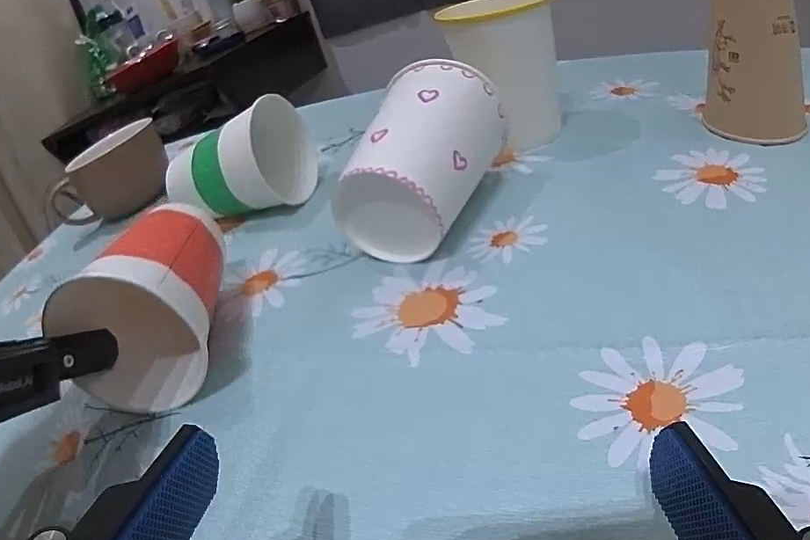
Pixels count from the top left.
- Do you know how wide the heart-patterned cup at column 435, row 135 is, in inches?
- ~2.2 in
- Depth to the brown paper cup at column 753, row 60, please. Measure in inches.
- ~9.4 in
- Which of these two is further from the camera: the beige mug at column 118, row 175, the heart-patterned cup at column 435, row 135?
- the beige mug
